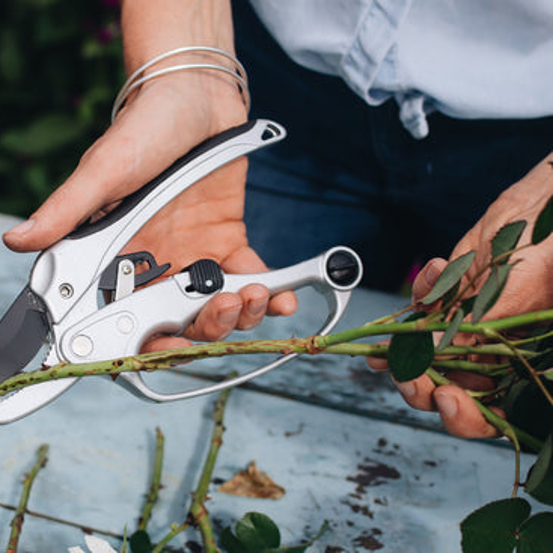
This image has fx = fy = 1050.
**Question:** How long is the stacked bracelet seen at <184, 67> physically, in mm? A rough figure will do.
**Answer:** 65 millimeters

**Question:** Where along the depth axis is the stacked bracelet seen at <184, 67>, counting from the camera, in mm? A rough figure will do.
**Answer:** 555 millimeters

